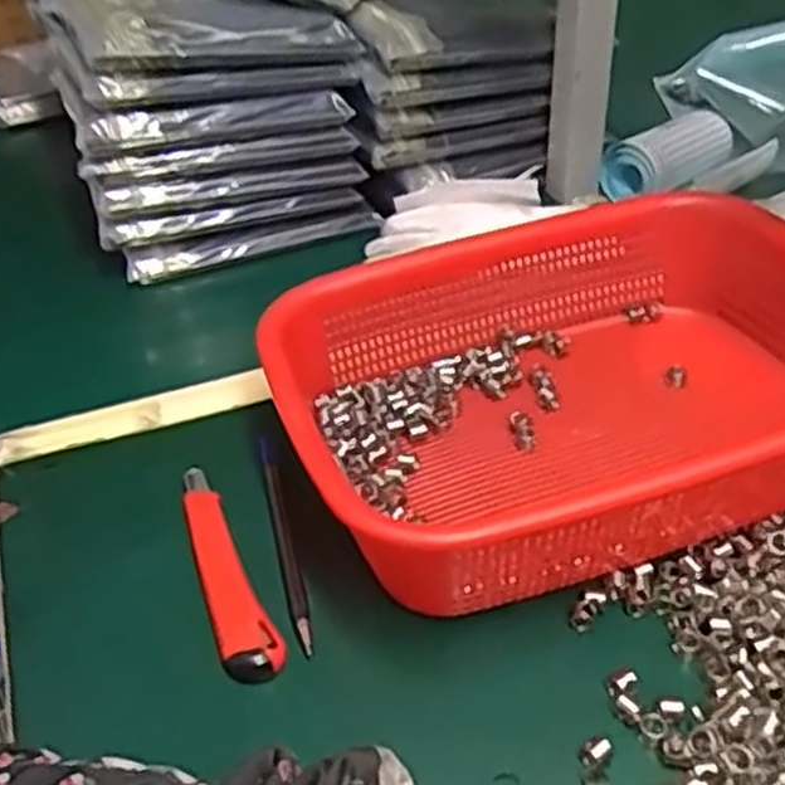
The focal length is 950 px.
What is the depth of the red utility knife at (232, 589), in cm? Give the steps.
Edges: (182, 477), (272, 678)
Actual span parallel to the image plane ≈ 10.0 cm
Span in the image = √((272 − 182)² + (678 − 477)²) = 220 px
Distance from the camera = focal length × actual span / span in the image = 950 × 10.0 / 220 = 43.2 cm
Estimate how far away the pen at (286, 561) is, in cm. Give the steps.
Edges: (266, 439), (308, 658)
Actual span parallel to the image plane ≈ 10.5 cm
Span in the image = √((308 − 266)² + (658 − 439)²) = 223 px
Distance from the camera = focal length × actual span / span in the image = 950 × 10.5 / 223 = 44.7 cm
